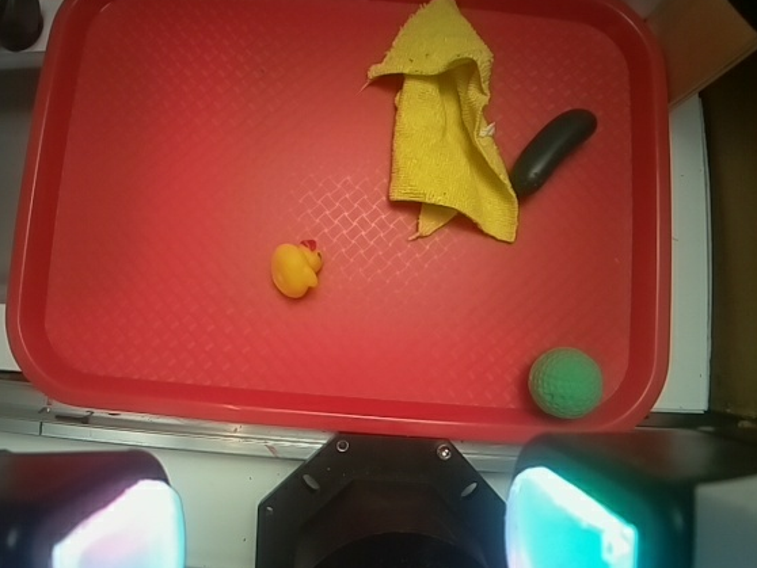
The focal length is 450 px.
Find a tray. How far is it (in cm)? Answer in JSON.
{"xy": [191, 143], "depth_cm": 29.1}
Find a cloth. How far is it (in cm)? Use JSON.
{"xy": [448, 117], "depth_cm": 27.9}
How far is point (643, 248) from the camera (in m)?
0.277
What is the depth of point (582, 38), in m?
0.294
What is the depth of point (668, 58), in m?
0.275
